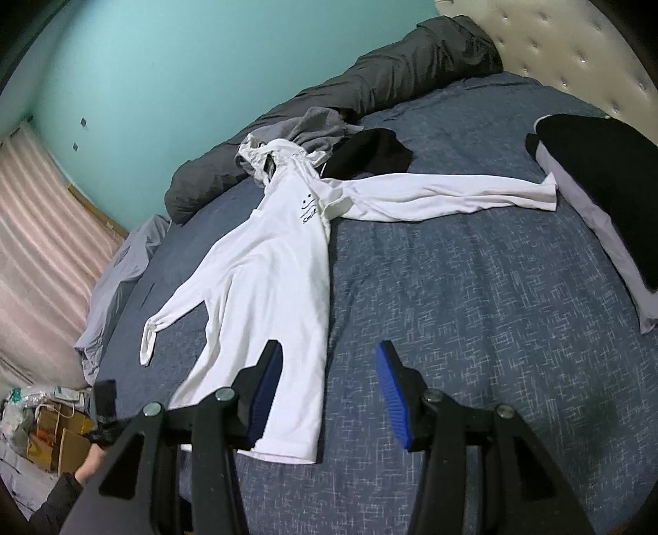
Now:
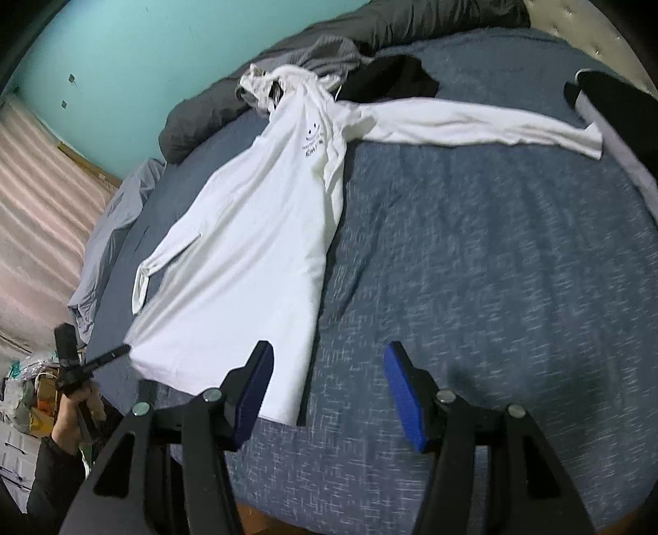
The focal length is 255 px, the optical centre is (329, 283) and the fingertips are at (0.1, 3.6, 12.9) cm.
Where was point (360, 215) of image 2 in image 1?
[338, 291]
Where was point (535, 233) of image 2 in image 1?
[481, 299]
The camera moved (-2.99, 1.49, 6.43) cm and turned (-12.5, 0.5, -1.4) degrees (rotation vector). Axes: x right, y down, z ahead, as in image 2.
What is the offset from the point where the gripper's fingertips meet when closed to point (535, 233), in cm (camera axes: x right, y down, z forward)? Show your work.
In image 1: (481, 299)
Lens distortion: too large to triangulate
Depth by eye ≈ 17.7 cm
Right of the camera ≈ 19.3 cm
Down from the camera ≈ -4.7 cm
Offset = (right, down, depth) − fingertips = (19.3, -4.7, 17.7) − (0.1, 3.6, 12.9) = (19.2, -8.3, 4.8) cm
Between the fingers? no
